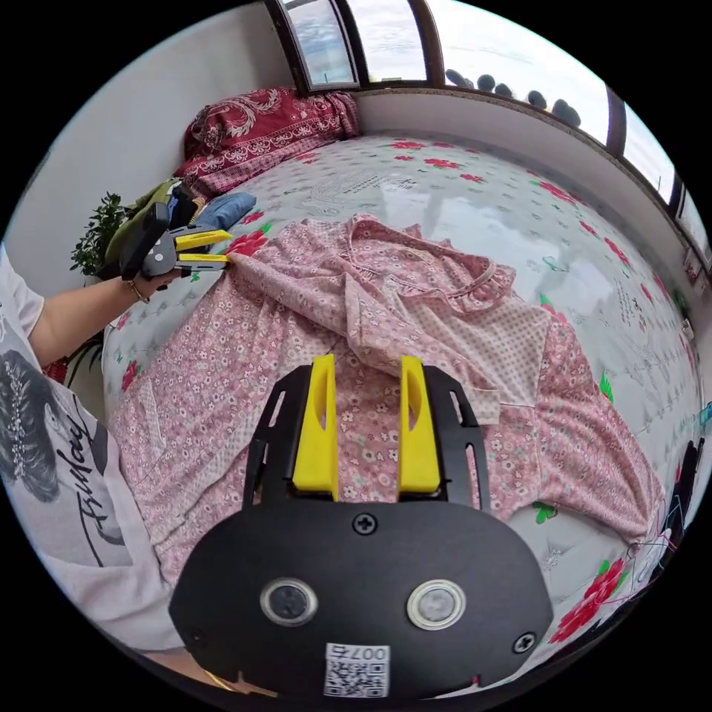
* **camera depth of point column 519, row 303:** 0.203 meters
* **camera-to-point column 242, row 367 distance:** 0.230 meters
* **nearer of point column 420, row 341 and point column 278, row 268:** point column 420, row 341
* **point column 518, row 394 depth (from camera):** 0.177 meters
* **estimated depth of point column 199, row 456:** 0.187 meters
* **lens-to-point column 374, row 369 distance:** 0.202 meters
